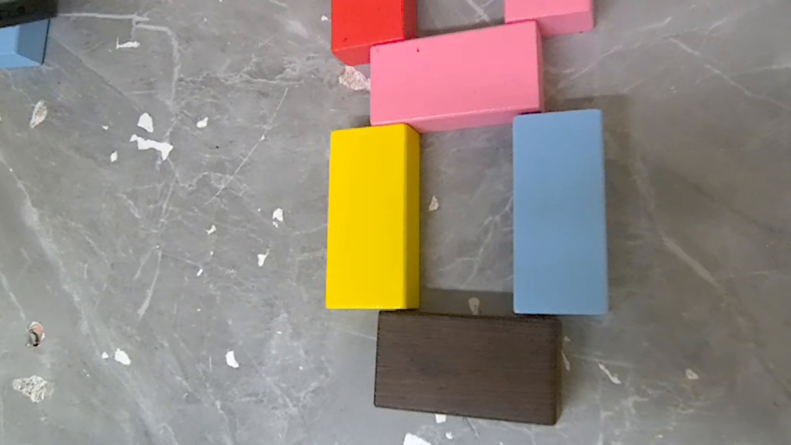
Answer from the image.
Prompt: how long is the thing, the dark brown wooden block
Round it. Don't use digits.
Response: Six centimetres.

Prompt: Find the distance between the dark brown wooden block and the camera. Round it. Don't use digits.
Response: Nineteen centimetres.

